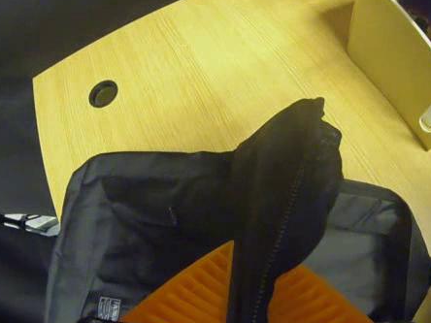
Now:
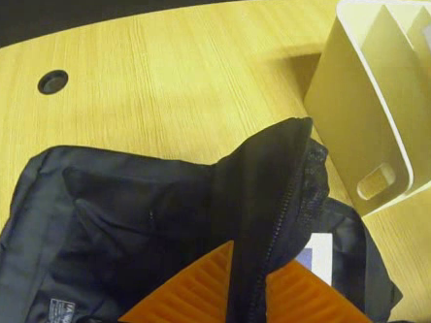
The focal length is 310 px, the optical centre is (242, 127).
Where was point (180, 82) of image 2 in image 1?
[228, 62]
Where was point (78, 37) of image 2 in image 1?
[110, 45]
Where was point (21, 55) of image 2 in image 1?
[60, 77]
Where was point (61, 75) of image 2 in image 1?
[109, 84]
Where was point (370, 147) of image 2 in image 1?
[422, 82]
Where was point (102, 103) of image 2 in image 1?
[159, 100]
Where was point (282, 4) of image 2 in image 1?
out of view
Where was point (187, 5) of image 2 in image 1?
out of view
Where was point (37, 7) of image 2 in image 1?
[60, 26]
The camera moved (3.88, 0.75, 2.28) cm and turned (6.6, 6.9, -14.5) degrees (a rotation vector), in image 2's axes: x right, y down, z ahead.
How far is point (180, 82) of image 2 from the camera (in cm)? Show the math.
In image 1: (228, 62)
Lens distortion: too large to triangulate
Estimated depth: about 46.4 cm
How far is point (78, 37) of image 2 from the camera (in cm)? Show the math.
In image 1: (110, 45)
Lens distortion: too large to triangulate
Estimated depth: about 49.2 cm
